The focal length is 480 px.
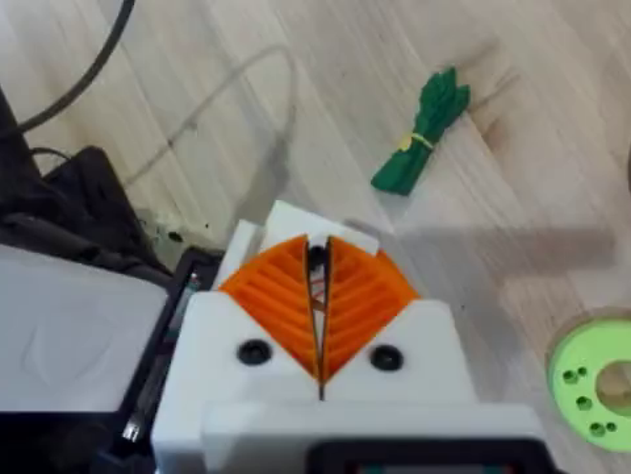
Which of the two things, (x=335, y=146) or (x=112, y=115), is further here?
(x=112, y=115)

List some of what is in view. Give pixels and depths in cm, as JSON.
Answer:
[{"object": "vegetable", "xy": [421, 133], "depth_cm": 35.4}]

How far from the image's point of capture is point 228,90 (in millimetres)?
413

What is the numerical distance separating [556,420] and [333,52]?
330 millimetres

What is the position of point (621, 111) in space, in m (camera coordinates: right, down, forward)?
(0.218, -0.090, 0.345)

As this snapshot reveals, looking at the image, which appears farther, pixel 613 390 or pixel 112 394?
pixel 613 390

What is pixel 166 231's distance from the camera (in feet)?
1.396

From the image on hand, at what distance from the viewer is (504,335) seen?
1.187ft

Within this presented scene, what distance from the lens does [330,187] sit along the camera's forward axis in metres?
0.392

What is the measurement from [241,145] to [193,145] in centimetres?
4.4

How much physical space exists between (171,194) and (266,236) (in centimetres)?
24.2

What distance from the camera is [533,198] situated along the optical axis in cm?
35.8

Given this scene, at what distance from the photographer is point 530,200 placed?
1.175 ft

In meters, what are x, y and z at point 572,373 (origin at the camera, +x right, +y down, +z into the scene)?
(0.179, 0.095, 0.340)

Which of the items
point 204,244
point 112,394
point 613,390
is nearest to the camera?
point 112,394

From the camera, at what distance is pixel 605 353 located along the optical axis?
0.329m

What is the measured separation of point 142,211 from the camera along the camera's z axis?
0.431 metres

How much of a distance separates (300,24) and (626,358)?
0.348 metres
